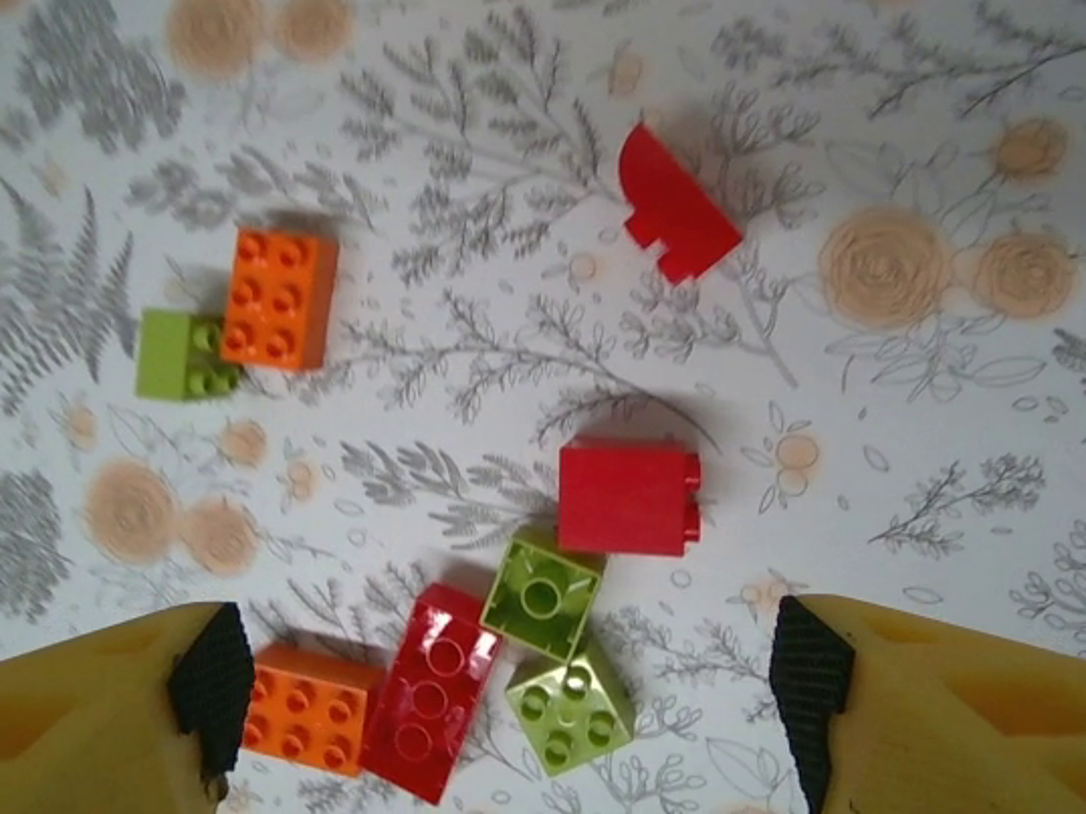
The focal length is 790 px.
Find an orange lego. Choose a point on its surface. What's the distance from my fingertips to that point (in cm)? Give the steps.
Where the fingertips would meet: at (512, 635), depth: about 9.3 cm
Orange lego: at (283, 275), depth: about 27.7 cm
Forward = object depth - fingertip depth = 27.7 - 9.3 = 18.4 cm
Right of the fingertips: about -7.8 cm
Down from the fingertips: about -5.6 cm
Total distance = sqrt(forward^2 + right^2 + down^2) = sqrt(18.4^2 + (-7.8)^2 + (-5.6)^2) = 20.8 cm
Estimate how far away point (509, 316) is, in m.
0.279
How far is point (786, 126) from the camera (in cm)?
26.0
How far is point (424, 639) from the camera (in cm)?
26.3
